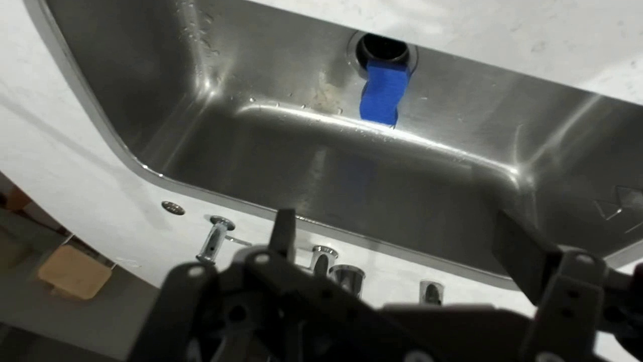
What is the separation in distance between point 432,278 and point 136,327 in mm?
4902

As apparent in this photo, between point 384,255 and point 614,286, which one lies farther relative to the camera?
point 384,255

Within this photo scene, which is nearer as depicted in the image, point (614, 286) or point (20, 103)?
point (614, 286)

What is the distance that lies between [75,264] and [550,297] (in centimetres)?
347.2

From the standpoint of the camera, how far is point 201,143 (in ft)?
2.30

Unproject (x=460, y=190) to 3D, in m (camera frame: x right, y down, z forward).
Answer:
(0.268, 0.018, 0.727)

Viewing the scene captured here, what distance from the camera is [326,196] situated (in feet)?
2.26

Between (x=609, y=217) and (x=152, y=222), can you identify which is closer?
(x=609, y=217)

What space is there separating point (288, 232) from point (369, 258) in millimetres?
576

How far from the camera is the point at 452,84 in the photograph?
2.057ft

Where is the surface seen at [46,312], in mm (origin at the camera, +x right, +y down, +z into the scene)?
(-3499, 1653, 4655)

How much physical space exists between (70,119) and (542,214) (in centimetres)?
78.1

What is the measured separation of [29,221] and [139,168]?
15.017ft

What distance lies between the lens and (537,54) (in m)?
0.29

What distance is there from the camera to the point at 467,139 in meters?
0.72

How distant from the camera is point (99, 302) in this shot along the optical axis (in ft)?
15.38

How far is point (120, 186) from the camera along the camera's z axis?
0.70 m

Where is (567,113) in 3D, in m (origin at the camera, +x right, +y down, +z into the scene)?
(0.400, -0.113, 0.608)

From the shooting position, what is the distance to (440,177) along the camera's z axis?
73.6 cm

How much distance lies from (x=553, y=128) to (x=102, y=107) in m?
0.72

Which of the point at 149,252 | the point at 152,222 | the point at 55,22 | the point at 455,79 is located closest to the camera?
the point at 55,22

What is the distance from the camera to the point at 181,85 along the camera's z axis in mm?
670

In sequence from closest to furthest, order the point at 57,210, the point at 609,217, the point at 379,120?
the point at 609,217
the point at 379,120
the point at 57,210
